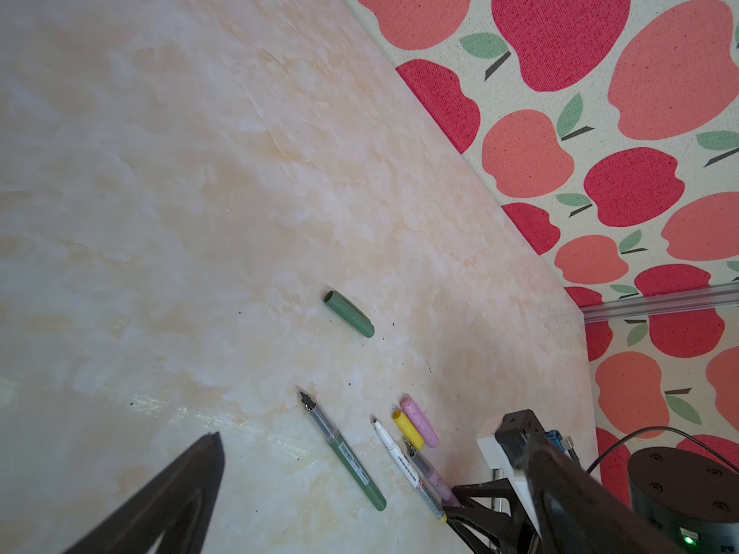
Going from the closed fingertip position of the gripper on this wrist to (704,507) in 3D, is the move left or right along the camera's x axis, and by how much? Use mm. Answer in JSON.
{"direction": "right", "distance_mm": 194}

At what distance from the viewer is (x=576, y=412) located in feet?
2.096

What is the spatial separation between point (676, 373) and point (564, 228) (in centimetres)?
40.3

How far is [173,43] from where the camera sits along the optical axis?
238 mm

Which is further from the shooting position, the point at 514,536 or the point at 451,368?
the point at 451,368

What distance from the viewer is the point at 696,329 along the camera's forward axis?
0.704 metres

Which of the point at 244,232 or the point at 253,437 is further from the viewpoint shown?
the point at 244,232

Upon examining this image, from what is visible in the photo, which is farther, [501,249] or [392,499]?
[501,249]

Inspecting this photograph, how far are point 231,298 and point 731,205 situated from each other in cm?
82.7

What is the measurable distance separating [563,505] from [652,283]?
923mm

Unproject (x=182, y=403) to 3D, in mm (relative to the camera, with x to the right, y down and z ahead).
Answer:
(-116, 73, 195)

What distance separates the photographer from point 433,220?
0.431 meters

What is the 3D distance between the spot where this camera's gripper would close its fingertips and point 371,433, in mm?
208

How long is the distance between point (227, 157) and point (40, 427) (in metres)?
0.190

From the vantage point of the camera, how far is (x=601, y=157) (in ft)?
1.745

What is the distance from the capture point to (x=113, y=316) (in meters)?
0.181

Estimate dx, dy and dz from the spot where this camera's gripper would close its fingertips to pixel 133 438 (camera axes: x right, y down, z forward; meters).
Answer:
(-0.132, 0.035, 0.081)

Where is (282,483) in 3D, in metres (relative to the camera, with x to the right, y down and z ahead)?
(-0.062, 0.137, 0.224)

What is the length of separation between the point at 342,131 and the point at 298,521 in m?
0.339

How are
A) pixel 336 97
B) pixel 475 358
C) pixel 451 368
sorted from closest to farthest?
pixel 336 97
pixel 451 368
pixel 475 358

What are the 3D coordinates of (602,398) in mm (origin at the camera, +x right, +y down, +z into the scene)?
(580, 280, 770)

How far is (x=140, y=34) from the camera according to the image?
22.3 centimetres

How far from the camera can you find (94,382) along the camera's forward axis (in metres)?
0.170

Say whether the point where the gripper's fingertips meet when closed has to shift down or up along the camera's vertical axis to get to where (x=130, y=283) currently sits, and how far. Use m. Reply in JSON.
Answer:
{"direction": "up", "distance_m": 0.045}

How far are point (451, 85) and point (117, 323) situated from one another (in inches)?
20.45

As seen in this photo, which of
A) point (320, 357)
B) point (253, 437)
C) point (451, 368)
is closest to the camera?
point (253, 437)

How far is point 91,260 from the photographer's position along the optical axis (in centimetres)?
17.9
